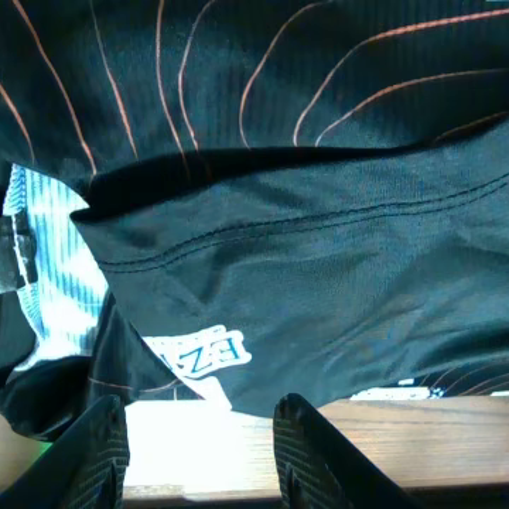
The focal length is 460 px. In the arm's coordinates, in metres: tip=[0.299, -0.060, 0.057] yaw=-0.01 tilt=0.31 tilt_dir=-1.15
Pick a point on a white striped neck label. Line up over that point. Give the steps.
White striped neck label: at (51, 269)
Going straight down, the gripper lands at: (174, 242)
Gap right in the picture: about -0.041 m
Gap up in the picture: about -0.018 m
Picture right, in the arm's axes = (cos(yaw), sin(yaw)) = (cos(-0.01), sin(-0.01)) = (1.000, -0.010)
Picture up, in the arm's axes = (-sin(yaw), cos(yaw)) = (0.010, 1.000)
Move = gap right * picture right + gap up * picture up = -0.041 * (1.000, -0.010) + (-0.018) * (0.010, 1.000) = (-0.041, -0.018) m
New position = tip + move = (0.299, -0.060) + (-0.041, -0.018) = (0.258, -0.078) m
Distance to move = sqrt((-0.041)^2 + (-0.018)^2) = 0.045 m
Already lined up (within 0.02 m)? 0.045 >= 0.02, so no
